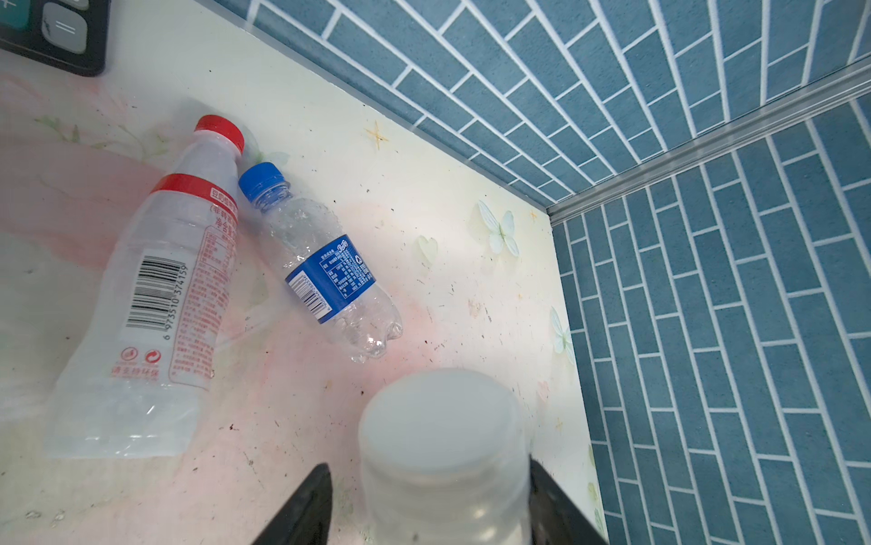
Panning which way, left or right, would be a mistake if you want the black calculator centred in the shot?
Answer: Right
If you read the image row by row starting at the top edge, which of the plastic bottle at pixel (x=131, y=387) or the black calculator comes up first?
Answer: The black calculator
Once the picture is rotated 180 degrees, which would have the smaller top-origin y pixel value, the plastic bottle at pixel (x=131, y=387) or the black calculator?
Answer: The plastic bottle
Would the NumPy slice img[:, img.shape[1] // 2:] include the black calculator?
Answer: No
